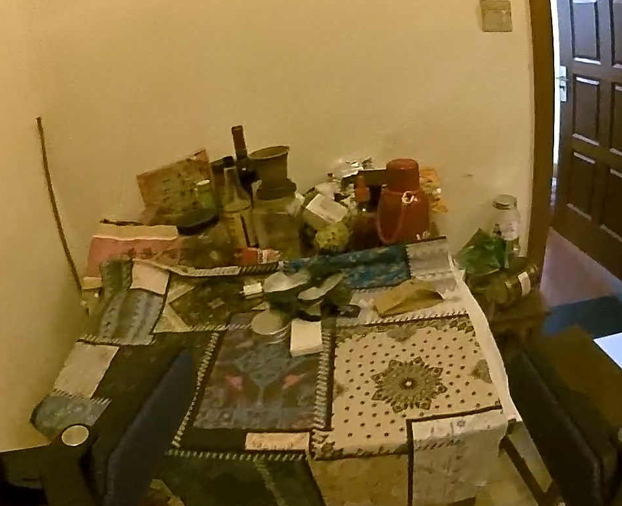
The distance from the camera to point (x=152, y=134) is 1.071 m.
The depth of point (x=492, y=283) is 0.966 m.
Point (x=383, y=8) and point (x=492, y=283) sit about 0.756 m from each other.
